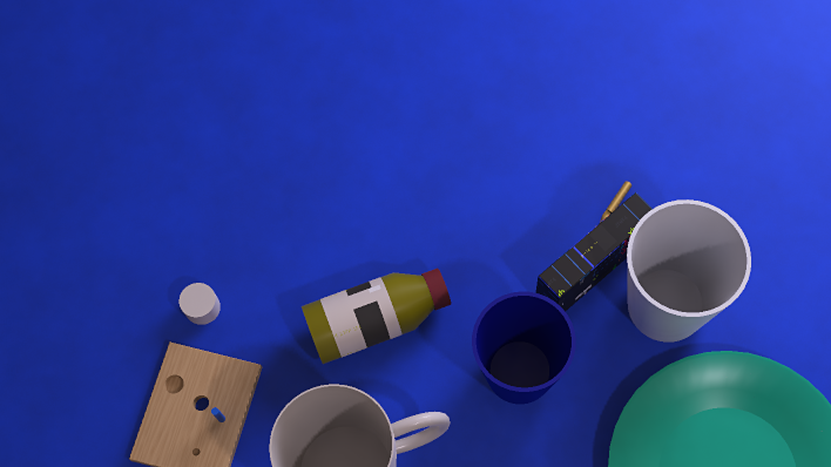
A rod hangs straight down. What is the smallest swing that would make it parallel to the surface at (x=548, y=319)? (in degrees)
approx. 8 deg
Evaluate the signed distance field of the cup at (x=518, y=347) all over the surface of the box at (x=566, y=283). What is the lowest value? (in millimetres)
approx. 16 mm
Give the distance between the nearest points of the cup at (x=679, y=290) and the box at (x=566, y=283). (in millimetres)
approx. 11 mm
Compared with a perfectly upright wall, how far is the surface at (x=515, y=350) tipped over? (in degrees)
approx. 90 deg
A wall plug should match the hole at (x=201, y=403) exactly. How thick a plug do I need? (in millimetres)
approx. 12 mm
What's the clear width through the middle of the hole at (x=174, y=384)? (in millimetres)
approx. 15 mm
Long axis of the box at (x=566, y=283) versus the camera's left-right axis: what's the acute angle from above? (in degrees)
approx. 41 deg
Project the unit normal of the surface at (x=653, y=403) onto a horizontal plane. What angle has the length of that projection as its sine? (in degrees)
approx. 29 deg
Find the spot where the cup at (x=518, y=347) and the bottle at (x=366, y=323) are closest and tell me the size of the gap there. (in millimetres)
approx. 42 mm
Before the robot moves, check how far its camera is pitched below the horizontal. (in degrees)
approx. 69 deg
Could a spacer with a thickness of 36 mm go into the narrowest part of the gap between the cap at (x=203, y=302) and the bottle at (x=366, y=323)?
yes
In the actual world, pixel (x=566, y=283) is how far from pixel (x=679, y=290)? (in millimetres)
approx. 109 mm
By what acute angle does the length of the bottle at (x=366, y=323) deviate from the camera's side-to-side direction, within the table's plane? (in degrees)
approx. 20 deg
